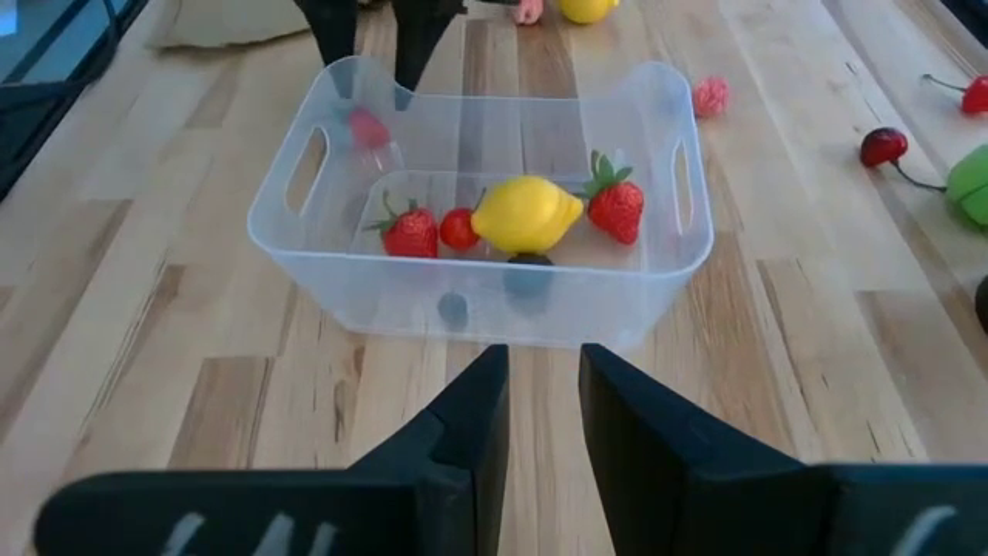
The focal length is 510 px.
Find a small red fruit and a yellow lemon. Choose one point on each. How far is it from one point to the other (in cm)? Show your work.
Small red fruit: pixel (615, 209), depth ≈ 28.6 cm
Yellow lemon: pixel (527, 213), depth ≈ 27.0 cm
Gap across the image ≈ 5.1 cm
Depth gap = 28.6 − 27.0 = 1.6 cm
Distance = √(gap across the image² + depth gap²) = √(5.1² + 1.6²) = 5.3 cm
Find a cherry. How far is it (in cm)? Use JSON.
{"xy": [883, 144], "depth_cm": 31.7}
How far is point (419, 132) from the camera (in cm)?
34.9
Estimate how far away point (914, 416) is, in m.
0.240
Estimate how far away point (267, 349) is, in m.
0.270
